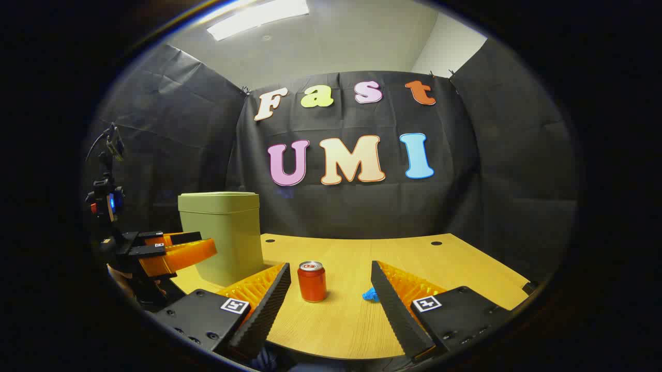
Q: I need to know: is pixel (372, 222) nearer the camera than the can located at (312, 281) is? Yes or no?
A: No
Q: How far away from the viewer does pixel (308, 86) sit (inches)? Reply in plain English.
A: From the viewpoint of this photo, pixel (308, 86) is 39.7 inches away.
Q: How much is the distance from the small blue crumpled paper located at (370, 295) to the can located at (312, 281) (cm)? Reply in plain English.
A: Between the small blue crumpled paper located at (370, 295) and the can located at (312, 281), the distance is 13.1 centimetres.
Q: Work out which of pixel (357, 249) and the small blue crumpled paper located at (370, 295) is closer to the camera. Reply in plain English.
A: Comparing pixel (357, 249) with the small blue crumpled paper located at (370, 295), the nearer to the camera is the small blue crumpled paper located at (370, 295).
